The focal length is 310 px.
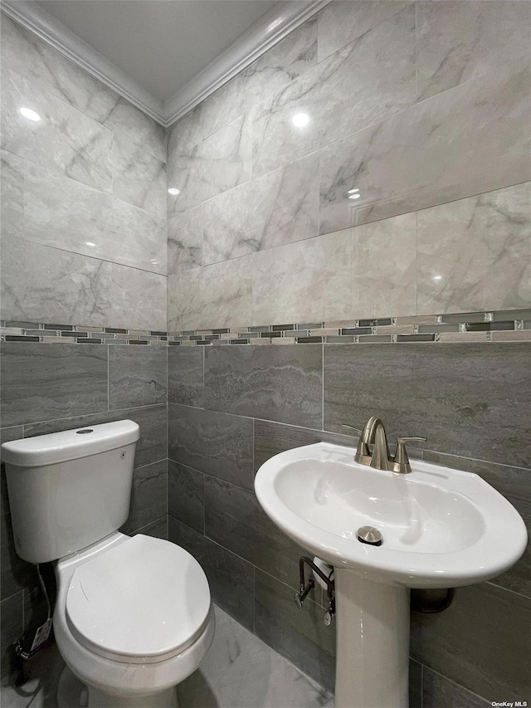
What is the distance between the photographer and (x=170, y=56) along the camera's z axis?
1.36 meters

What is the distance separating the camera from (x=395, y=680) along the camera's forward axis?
0.76 meters

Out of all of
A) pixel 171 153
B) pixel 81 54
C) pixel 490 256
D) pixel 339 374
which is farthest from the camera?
pixel 171 153

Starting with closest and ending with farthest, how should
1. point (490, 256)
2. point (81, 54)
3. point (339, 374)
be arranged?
point (490, 256), point (339, 374), point (81, 54)

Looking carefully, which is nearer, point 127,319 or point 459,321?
point 459,321

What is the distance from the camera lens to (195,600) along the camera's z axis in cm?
91

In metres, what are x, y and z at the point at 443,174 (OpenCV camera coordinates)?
(0.50, -0.50, 0.86)

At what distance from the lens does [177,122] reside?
1.64 metres

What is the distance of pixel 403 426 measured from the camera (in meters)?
0.93

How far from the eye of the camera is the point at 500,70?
2.58 ft

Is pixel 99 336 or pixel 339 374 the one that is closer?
pixel 339 374

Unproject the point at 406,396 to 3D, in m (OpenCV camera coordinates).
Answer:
(0.43, 0.13, 0.93)

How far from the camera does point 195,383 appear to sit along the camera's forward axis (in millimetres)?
1553

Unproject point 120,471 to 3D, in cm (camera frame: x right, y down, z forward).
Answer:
(-60, 49, 127)

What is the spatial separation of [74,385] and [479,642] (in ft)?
5.24

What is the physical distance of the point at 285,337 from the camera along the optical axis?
3.95ft

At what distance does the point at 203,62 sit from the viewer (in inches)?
54.9

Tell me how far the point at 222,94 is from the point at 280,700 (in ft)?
8.01

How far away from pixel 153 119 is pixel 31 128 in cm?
65

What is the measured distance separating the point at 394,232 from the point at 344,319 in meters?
0.30

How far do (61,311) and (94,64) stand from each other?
109cm

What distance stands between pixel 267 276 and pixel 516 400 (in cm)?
90

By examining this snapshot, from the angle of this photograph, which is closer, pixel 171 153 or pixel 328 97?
pixel 328 97
